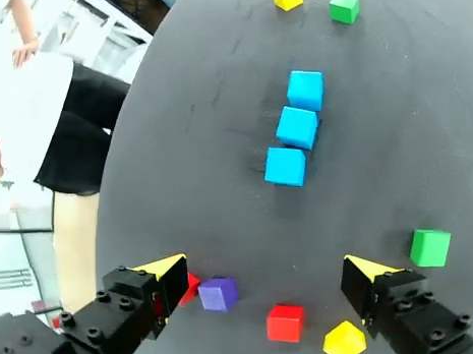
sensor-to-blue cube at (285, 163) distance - 0.187 metres
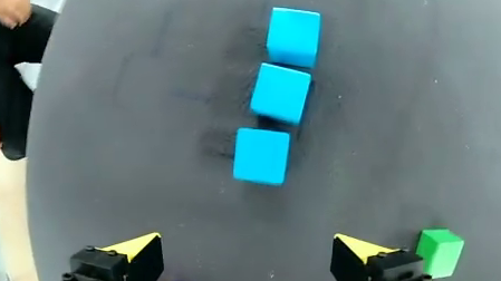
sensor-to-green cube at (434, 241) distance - 0.122 metres
